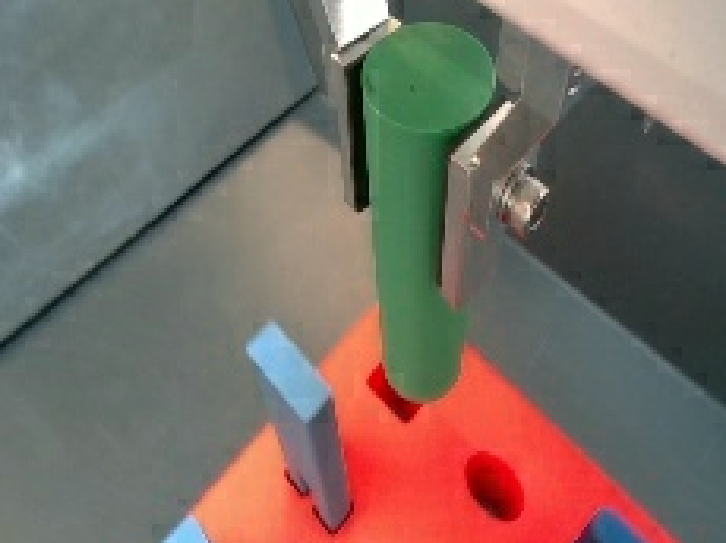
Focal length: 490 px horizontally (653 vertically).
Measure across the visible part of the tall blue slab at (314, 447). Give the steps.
Actual span ≈ 10.1 cm
Edges: (271, 322), (341, 522)
Apparent span = sqrt((341 - 271)^2 + (522 - 322)^2) = 212 px
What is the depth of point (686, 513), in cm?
33.0
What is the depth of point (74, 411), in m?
0.365
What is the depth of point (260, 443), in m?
0.300
